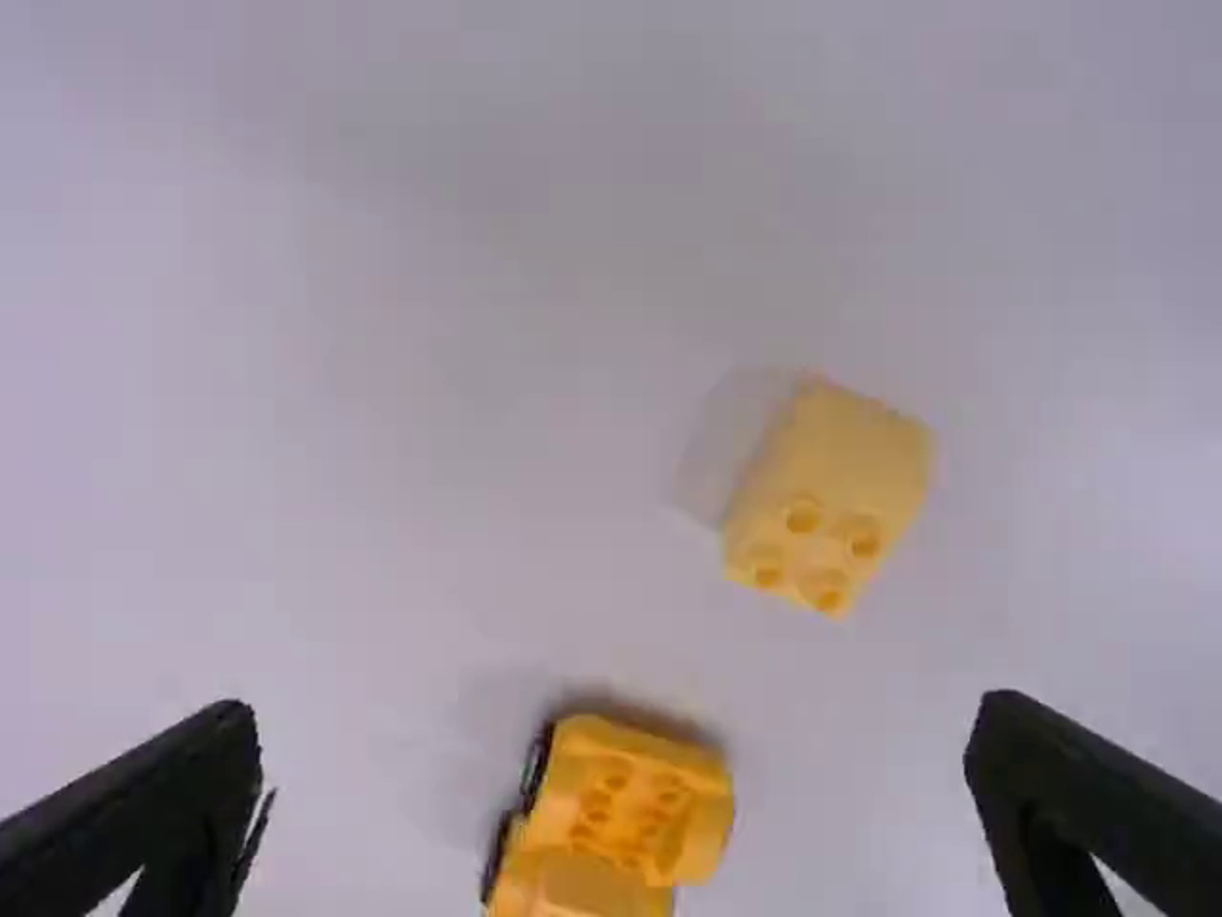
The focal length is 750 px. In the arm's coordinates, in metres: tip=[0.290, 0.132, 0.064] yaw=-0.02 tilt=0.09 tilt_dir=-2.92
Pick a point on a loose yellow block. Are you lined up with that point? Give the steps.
Loose yellow block: pixel (825, 501)
Spot straight below the gripper: (655, 422)
Gap right in the image ≈ 0.038 m
Gap up in the image ≈ -0.009 m
Image right, in the arm's axes = (cos(yaw), sin(yaw)) = (cos(-0.02), sin(-0.02)) = (1.000, -0.020)
Image up, in the arm's axes = (-sin(yaw), cos(yaw)) = (0.020, 1.000)
Move = gap right * image right + gap up * image up = 0.038 * (1.000, -0.020) + (-0.009) * (0.020, 1.000) = (0.038, -0.010) m
New position = tip + move = (0.290, 0.132) + (0.038, -0.010) = (0.328, 0.122) m
Distance to move = sqrt(0.038^2 + (-0.010)^2) = 0.039 m
Lined up (within 0.02 m)? 0.039 >= 0.02, so no
